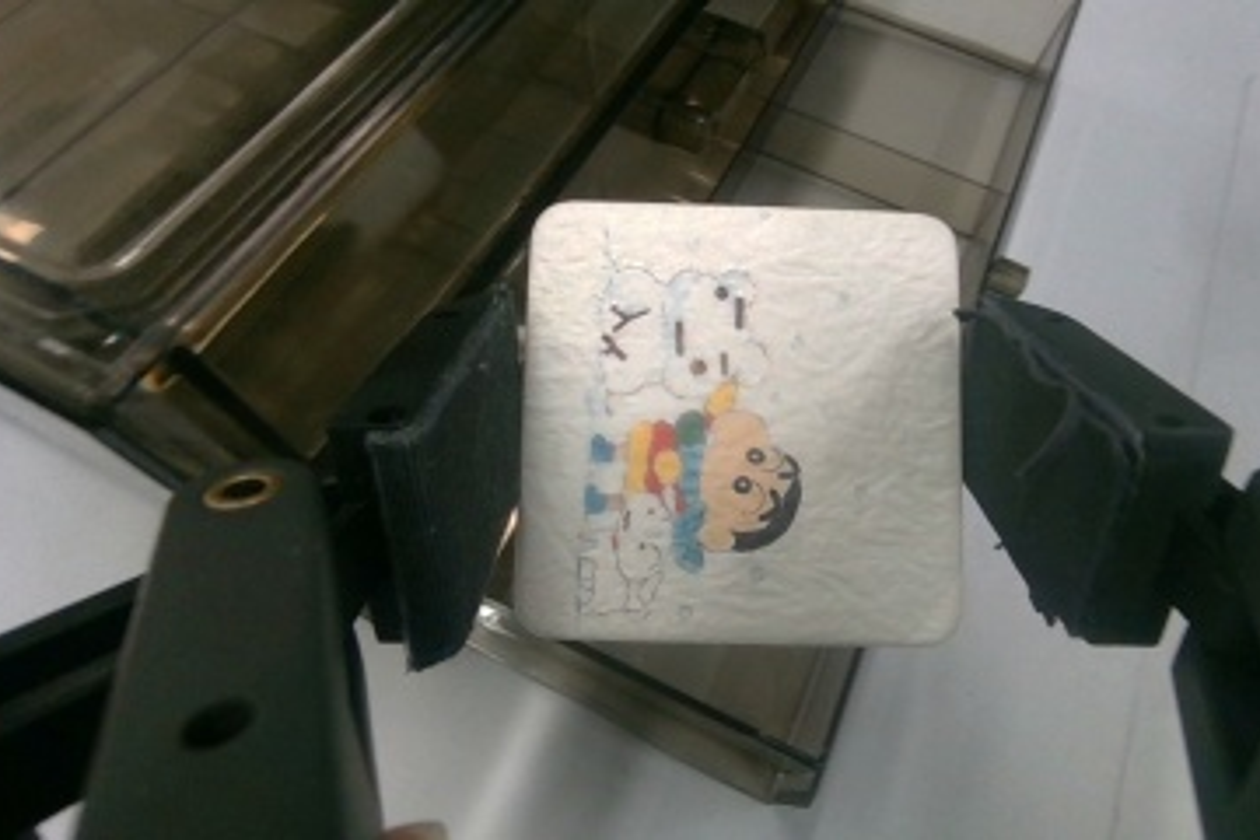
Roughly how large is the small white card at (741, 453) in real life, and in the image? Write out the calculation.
Actual size ≈ 5.2 cm
Endpoints: (736, 643), (748, 209)
Size in pixels = √((748 - 736)² + (643 - 209)²) = 434 px
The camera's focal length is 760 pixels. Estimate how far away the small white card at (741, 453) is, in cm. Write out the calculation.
Depth = focal length · actual size / size in pixels = 760 · 5.2 / 434 = 9.1 cm
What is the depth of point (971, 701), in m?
0.153
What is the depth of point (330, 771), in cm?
4.5
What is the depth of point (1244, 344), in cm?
19.8
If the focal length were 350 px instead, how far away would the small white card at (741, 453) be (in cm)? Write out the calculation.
Depth = focal length · actual size / size in pixels = 350 · 5.2 / 434 = 4.2 cm
